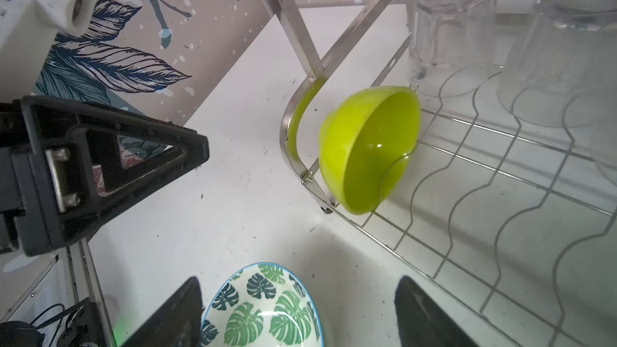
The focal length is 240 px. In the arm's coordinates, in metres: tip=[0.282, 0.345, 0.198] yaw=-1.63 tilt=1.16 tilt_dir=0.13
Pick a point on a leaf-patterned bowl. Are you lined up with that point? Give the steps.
Leaf-patterned bowl: pixel (261, 328)
Where the gripper would land if lowered vertically: (376, 321)
Gap right in the image ≈ -0.110 m
Gap up in the image ≈ -0.004 m
Image right, in the arm's axes = (cos(yaw), sin(yaw)) = (cos(-1.63), sin(-1.63)) = (-0.059, -0.998)
Image up, in the arm's axes = (-sin(yaw), cos(yaw)) = (0.998, -0.059)
Move = gap right × image right + gap up × image up = -0.110 × (-0.059, -0.998) + (-0.004) × (0.998, -0.059) = (0.002, 0.110) m
Target = tip + move = (0.282, 0.345) + (0.002, 0.110) = (0.284, 0.455) m
Length of the move = √(0.002² + 0.110²) = 0.110 m
Lined up (within 0.02 m)? 0.110 ≥ 0.02, so no
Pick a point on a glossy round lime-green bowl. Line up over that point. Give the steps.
Glossy round lime-green bowl: pixel (370, 114)
Where the gripper would land if lowered vertically: (376, 321)
Gap right in the image ≈ 0.043 m, ignoring height (the point only appears left of the landing spot because of the viewpoint)
Gap up in the image ≈ 0.108 m
Image right, in the arm's axes = (cos(yaw), sin(yaw)) = (cos(-1.63), sin(-1.63)) = (-0.059, -0.998)
Image up, in the arm's axes = (-sin(yaw), cos(yaw)) = (0.998, -0.059)
Move = gap right × image right + gap up × image up = 0.043 × (-0.059, -0.998) + 0.108 × (0.998, -0.059) = (0.105, -0.049) m
Target = tip + move = (0.282, 0.345) + (0.105, -0.049) = (0.387, 0.296) m
Length of the move = √(0.105² + (-0.049)²) = 0.116 m
Lined up before moving (within 0.02 m)? 0.116 ≥ 0.02, so no
